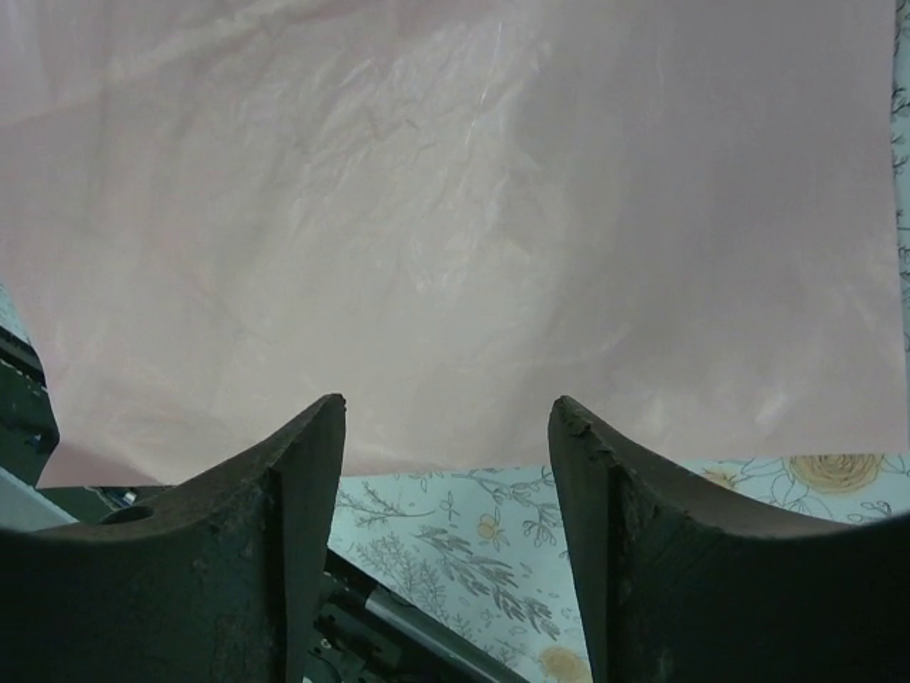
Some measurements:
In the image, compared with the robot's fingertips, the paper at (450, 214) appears higher.
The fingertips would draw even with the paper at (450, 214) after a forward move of 6 inches.
